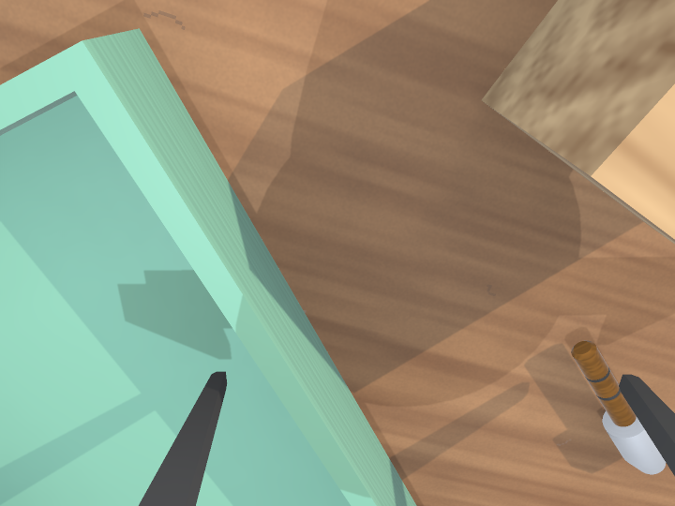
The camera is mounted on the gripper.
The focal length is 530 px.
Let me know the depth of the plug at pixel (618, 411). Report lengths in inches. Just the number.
5.6
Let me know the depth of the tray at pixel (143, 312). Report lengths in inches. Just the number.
5.1
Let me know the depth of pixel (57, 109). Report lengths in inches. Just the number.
4.3
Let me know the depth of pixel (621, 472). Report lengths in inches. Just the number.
6.5
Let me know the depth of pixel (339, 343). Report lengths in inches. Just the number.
5.5
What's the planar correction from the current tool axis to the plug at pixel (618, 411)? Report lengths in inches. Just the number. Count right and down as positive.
[+2.1, +0.6]
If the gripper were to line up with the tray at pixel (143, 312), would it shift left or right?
left
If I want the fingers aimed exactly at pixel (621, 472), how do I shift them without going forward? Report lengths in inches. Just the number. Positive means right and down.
[+2.6, +2.0]
